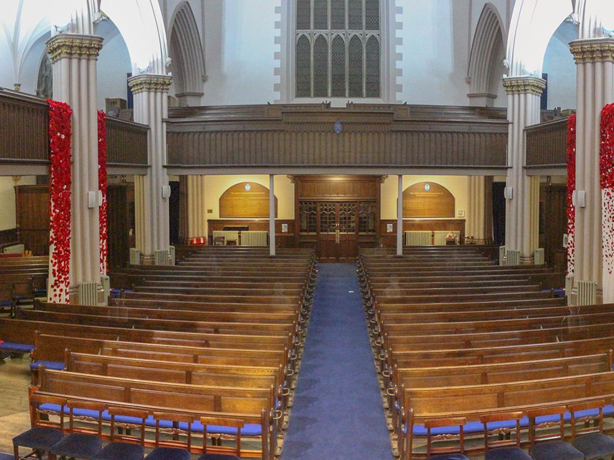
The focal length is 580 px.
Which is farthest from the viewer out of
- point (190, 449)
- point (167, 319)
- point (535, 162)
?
point (535, 162)

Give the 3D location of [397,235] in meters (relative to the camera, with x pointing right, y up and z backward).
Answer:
(2.55, -0.17, -16.23)

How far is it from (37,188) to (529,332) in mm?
15877

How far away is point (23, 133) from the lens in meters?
10.0

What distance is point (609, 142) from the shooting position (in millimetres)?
10293

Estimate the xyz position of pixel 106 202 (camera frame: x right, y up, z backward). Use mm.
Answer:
(-4207, 567, -12401)

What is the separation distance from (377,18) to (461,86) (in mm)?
3909

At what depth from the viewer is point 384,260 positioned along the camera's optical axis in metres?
13.8

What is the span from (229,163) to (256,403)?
11.1 metres

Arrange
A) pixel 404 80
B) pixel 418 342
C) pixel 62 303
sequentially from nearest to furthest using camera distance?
pixel 418 342, pixel 62 303, pixel 404 80

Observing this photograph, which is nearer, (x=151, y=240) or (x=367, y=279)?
(x=367, y=279)

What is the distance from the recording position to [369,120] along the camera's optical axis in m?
16.0

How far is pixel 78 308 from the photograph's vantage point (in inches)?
370

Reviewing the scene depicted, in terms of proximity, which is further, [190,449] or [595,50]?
[595,50]

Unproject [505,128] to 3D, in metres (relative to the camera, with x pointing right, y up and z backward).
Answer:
(5.45, 2.78, -15.77)

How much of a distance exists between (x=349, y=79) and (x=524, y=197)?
27.1 ft

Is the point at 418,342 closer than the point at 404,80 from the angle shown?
Yes

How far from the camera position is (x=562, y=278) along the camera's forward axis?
1233 centimetres

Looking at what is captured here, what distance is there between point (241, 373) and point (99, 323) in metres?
3.38

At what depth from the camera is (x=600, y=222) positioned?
10.6 m

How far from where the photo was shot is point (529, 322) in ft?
26.9

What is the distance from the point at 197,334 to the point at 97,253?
476cm

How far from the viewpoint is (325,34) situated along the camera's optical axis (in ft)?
68.3
